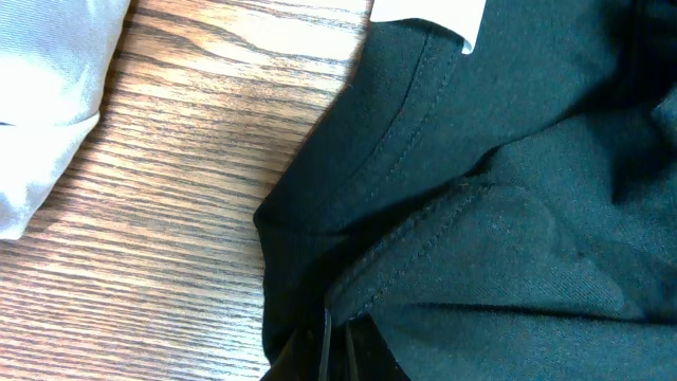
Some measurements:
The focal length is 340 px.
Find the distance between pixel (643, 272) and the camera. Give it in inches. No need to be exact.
5 in
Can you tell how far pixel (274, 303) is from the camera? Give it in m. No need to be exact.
0.12 m
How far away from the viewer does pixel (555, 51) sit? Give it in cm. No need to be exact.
11 cm
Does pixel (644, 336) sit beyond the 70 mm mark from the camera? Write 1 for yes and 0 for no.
1
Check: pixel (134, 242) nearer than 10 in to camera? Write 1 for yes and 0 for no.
1
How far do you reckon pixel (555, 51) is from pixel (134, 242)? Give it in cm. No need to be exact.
16 cm
